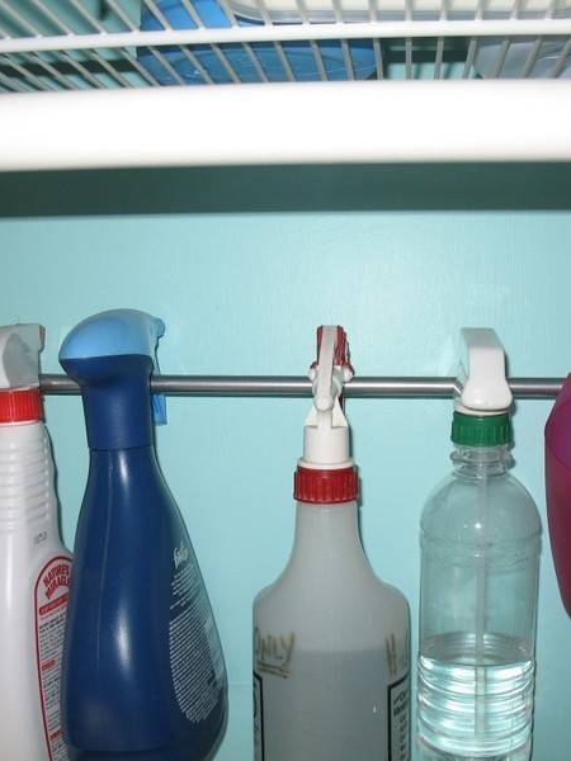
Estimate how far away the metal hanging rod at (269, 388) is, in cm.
56.4
